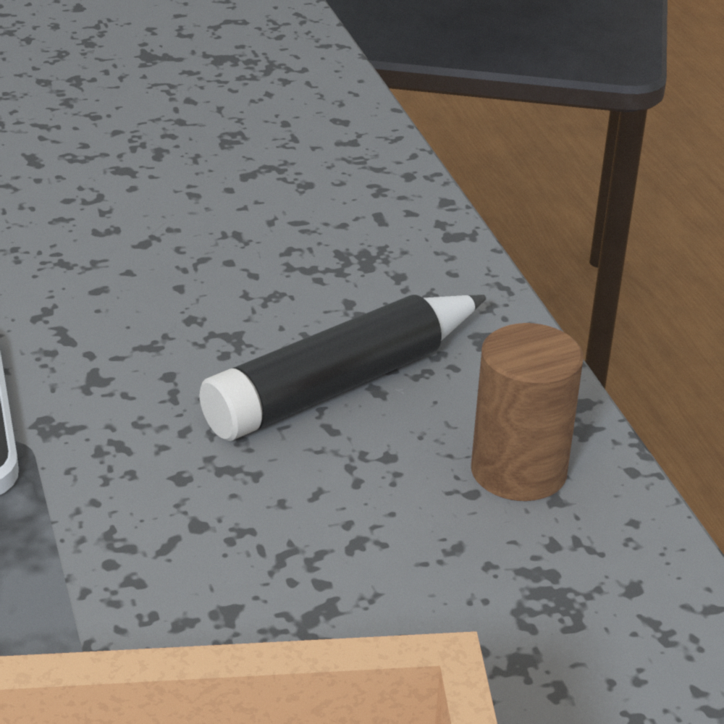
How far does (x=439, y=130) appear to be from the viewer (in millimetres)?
2549

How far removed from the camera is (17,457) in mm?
427

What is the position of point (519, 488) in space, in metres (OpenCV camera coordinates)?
(0.041, 0.033, 0.425)

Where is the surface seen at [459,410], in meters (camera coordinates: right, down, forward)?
(0.028, 0.014, 0.460)

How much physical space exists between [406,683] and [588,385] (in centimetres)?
20.6

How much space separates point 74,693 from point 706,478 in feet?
5.47

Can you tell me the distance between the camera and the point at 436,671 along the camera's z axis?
0.917ft

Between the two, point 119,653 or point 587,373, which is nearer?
point 119,653

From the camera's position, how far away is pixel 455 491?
0.43 metres

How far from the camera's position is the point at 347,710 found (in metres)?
0.28

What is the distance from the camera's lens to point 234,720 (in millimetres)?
281

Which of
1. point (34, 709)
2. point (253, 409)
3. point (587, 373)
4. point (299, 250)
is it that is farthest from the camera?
point (299, 250)

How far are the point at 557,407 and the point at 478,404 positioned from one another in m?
0.02

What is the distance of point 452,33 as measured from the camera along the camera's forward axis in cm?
175.3

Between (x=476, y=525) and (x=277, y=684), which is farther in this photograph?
(x=476, y=525)

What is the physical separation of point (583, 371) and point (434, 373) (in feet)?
0.14

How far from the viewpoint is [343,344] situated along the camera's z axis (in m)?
0.45

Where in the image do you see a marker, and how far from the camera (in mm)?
(329, 363), 450 mm
